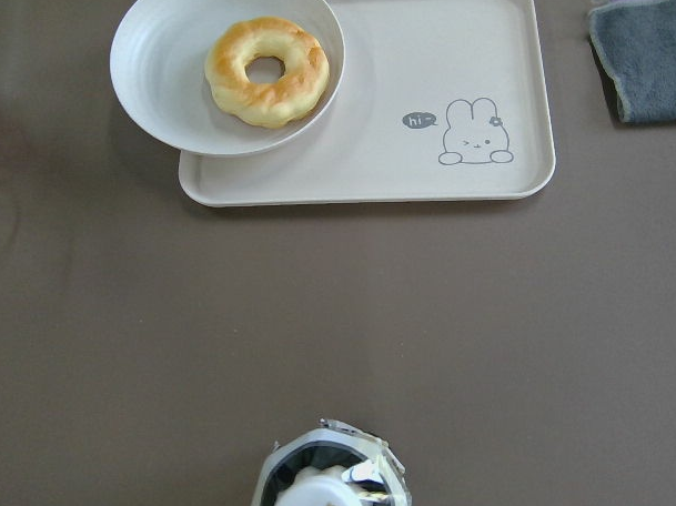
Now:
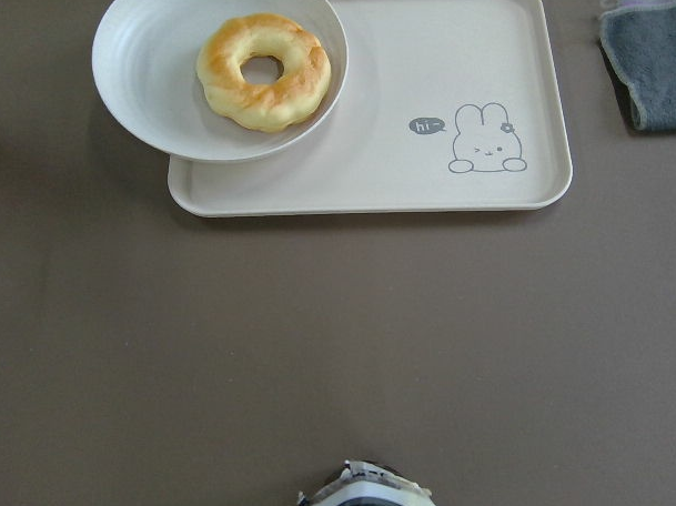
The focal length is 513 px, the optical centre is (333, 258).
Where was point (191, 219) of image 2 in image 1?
[200, 208]
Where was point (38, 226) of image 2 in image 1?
[63, 216]
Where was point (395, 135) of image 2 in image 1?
[389, 130]
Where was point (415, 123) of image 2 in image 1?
[408, 118]
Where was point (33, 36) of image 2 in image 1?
[58, 41]
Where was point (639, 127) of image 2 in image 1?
[624, 119]
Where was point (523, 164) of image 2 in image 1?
[509, 156]
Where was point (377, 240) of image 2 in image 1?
[370, 228]
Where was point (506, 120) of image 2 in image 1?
[495, 114]
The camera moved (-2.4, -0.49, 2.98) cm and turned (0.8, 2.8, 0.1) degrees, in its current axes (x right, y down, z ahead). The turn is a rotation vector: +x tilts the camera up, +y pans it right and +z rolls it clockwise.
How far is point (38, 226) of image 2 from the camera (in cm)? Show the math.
Match in image 1: (63, 216)
Lens distortion: small
Without the rotation = (63, 216) rotated by (-0.8, -2.8, -0.1) degrees = (30, 223)
Parallax in x = 30 - 38 = -8 px, too small to triangulate
Depth ≈ 40.1 cm
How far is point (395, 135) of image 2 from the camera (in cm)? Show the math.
Match in image 1: (389, 130)
Lens distortion: small
Without the rotation = (389, 130) rotated by (-0.8, -2.8, -0.1) degrees = (363, 138)
Parallax in x = 363 - 395 = -32 px
Pixels from centre = 363 - 333 = 30 px
Depth = (focal length × move right - pixels from centre × move ahead) / parallax = (513 × (-2.4) - 30 × 2.98) / (-32) = (-1231.2 - 89.4) / (-32) = -1320.6 / (-32) = 41.3 cm
